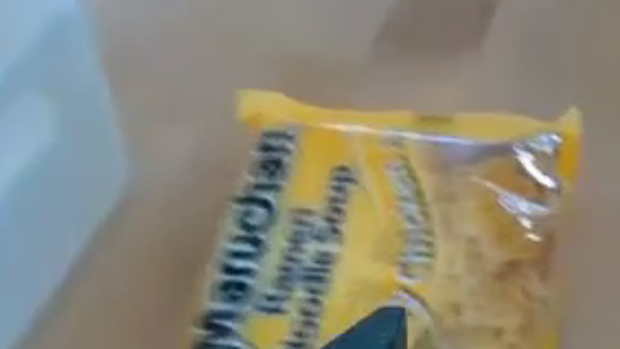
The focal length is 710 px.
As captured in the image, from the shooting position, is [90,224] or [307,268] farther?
[90,224]

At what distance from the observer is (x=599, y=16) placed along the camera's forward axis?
0.32m

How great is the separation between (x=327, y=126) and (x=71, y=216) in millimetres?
89

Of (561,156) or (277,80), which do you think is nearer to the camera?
(561,156)

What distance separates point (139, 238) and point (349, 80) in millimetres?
109

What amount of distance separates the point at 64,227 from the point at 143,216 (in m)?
0.03

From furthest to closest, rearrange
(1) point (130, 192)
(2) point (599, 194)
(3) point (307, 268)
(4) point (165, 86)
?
(4) point (165, 86) → (1) point (130, 192) → (2) point (599, 194) → (3) point (307, 268)

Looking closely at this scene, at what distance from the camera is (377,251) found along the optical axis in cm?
21.2

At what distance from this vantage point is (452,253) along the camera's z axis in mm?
208

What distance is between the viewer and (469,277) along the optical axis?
0.662 ft

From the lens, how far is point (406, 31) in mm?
331

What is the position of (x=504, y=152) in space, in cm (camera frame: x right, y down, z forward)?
(6.5, -0.8, 23.3)

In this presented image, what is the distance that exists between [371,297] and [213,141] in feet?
0.40

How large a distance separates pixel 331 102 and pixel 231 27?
2.81 inches

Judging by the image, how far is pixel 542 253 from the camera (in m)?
0.20

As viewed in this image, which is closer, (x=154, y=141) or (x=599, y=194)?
(x=599, y=194)

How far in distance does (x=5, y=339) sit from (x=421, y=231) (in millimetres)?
131

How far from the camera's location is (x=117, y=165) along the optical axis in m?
0.27

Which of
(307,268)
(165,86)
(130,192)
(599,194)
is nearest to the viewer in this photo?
(307,268)

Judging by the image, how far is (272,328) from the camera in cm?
20.1

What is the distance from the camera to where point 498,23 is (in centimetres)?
32.9

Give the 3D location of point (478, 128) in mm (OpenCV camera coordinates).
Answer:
(58, -16, 242)

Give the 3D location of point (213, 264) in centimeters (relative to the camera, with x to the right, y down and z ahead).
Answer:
(-2.7, 2.7, 22.0)
